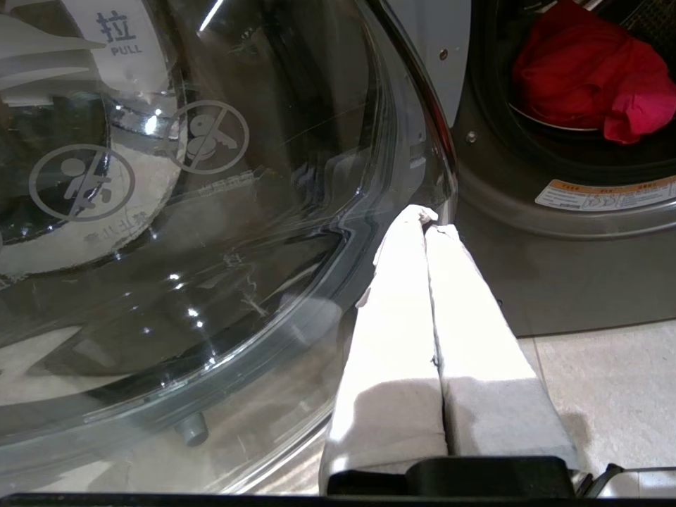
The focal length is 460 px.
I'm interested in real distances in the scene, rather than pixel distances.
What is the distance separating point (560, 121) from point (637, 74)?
4.20 inches

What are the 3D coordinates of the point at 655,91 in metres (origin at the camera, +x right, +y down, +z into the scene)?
(0.396, -0.203, 0.541)

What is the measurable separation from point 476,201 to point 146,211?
1.162ft

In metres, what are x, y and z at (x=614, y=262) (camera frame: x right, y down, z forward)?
(0.384, 0.012, 0.608)

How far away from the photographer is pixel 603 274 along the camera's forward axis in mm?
632

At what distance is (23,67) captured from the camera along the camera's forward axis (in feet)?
0.78

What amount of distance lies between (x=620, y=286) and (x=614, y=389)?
184mm

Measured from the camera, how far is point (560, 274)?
0.63 meters

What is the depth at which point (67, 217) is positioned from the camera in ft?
0.93

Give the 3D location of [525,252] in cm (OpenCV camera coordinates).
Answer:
(24.5, -0.2, 58.4)

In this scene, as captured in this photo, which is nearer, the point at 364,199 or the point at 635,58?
the point at 364,199

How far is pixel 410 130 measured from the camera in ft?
1.05

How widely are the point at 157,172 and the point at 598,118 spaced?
54.2 centimetres

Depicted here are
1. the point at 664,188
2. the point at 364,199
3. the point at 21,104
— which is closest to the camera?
the point at 21,104

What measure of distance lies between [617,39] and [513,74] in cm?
13.9

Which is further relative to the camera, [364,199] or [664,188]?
[664,188]

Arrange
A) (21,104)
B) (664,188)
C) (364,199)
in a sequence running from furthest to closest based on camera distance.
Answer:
(664,188) > (364,199) > (21,104)

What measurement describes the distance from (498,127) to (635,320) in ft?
1.67

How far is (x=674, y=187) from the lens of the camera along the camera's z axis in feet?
1.76

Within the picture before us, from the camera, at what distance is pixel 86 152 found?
0.27 meters

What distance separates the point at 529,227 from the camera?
0.55m

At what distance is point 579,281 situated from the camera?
64.1 cm

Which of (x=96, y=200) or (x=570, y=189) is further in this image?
(x=570, y=189)
